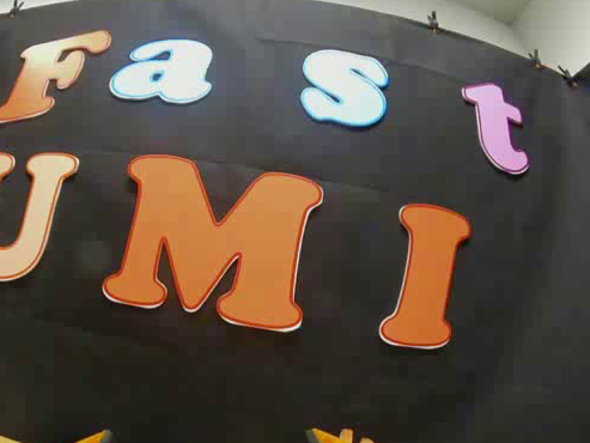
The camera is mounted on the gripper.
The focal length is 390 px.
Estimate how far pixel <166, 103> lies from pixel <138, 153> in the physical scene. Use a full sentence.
A string stretched from pixel <138, 153> to pixel <166, 103> would measure 16.9 centimetres.
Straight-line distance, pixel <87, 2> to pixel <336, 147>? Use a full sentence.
distance from pixel <87, 2> to pixel <336, 147> is roughly 109.1 centimetres
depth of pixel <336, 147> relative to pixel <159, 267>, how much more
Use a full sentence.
Pixel <336, 147> is farther from the camera than pixel <159, 267> by 12.6 centimetres.
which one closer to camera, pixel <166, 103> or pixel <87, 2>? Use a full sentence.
Pixel <166, 103> and pixel <87, 2> differ in depth, and the closer of them is pixel <166, 103>.
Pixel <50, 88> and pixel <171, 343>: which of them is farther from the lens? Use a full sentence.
Out of pixel <50, 88> and pixel <171, 343>, the one further from the camera is pixel <50, 88>.
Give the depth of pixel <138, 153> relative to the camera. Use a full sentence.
From the lens, pixel <138, 153> is about 78.1 centimetres away.
